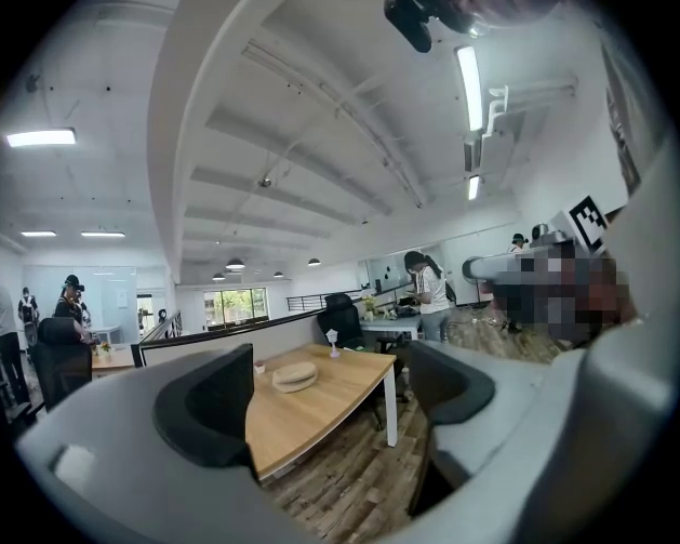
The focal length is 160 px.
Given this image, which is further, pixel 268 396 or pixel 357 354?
pixel 357 354

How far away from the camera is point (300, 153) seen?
260.3 centimetres

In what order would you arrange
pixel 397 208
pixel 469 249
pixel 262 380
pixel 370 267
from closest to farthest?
pixel 262 380 < pixel 469 249 < pixel 397 208 < pixel 370 267

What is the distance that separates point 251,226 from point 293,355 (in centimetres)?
516.4

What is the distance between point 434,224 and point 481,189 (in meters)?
1.865

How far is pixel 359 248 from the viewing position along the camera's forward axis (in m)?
6.707

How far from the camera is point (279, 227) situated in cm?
560.3

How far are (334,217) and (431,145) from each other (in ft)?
12.372

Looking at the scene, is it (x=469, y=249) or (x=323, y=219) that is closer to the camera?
(x=469, y=249)

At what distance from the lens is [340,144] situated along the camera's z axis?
2.547 meters

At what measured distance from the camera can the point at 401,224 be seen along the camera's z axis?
563.4 centimetres

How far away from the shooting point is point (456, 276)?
15.185 feet

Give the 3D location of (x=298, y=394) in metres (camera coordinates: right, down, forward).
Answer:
(-0.190, 0.573, 0.650)

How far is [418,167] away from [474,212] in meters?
2.578

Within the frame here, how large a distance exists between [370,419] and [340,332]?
3.094 feet

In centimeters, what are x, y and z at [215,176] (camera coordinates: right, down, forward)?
(-263.8, -201.6, 264.8)

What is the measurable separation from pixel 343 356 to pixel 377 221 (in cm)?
590.3

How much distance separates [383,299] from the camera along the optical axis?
2.651 meters

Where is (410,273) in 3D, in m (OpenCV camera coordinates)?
(0.773, 0.014, 1.717)

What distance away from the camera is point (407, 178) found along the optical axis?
3.341m

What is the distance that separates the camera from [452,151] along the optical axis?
8.521ft

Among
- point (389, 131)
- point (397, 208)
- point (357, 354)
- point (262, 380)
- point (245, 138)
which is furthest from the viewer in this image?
point (397, 208)

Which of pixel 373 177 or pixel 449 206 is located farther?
pixel 449 206
